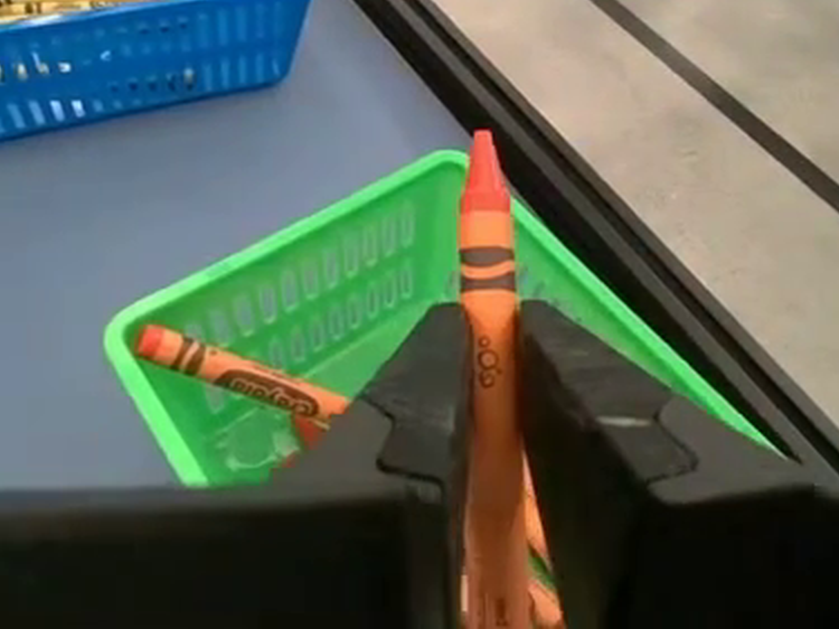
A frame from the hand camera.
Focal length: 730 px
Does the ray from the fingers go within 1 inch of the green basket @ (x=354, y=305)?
Nope
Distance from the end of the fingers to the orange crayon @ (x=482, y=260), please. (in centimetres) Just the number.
1.5
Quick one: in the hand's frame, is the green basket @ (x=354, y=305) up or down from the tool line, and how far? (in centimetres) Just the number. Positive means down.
4.7
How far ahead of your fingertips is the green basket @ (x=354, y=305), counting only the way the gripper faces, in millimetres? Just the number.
106
